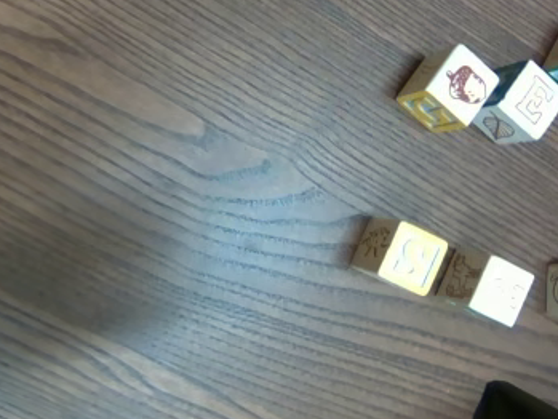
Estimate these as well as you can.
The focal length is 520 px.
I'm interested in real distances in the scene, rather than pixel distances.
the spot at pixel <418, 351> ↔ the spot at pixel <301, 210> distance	111 mm
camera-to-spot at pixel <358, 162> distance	299 mm
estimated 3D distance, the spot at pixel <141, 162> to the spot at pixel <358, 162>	120 mm
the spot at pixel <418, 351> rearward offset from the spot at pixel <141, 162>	58 mm
